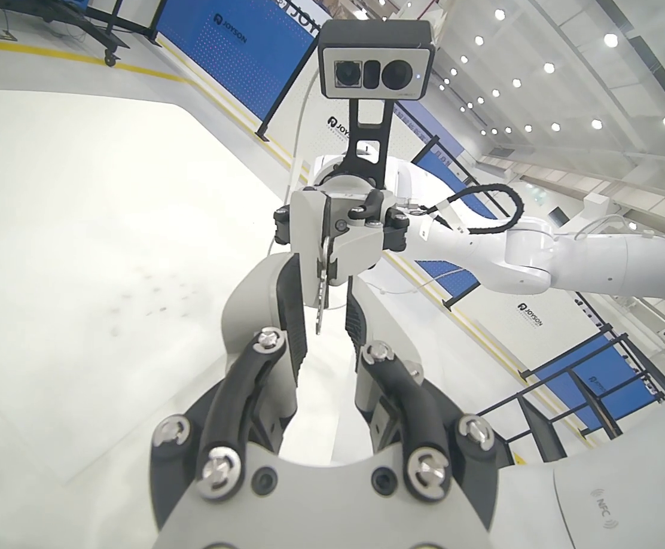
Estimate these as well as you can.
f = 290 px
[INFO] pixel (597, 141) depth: 5.25 m.
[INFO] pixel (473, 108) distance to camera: 6.67 m.
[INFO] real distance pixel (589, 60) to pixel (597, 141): 1.67 m.
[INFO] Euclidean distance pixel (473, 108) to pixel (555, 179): 2.46 m.
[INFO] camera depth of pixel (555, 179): 5.92 m.
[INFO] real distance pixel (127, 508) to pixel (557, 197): 7.55 m.
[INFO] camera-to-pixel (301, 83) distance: 2.78 m.
